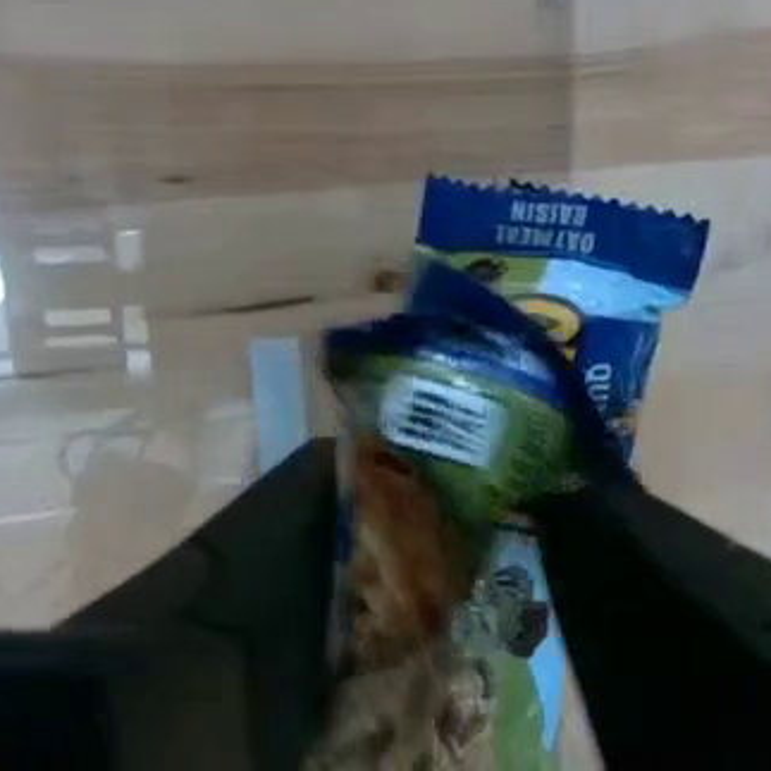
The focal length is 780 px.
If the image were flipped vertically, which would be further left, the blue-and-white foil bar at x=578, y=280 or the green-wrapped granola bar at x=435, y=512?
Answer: the green-wrapped granola bar
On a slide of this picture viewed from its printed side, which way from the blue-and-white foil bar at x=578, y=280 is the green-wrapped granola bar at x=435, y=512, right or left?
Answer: left
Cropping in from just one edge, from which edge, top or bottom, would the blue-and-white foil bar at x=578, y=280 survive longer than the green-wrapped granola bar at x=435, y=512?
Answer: bottom
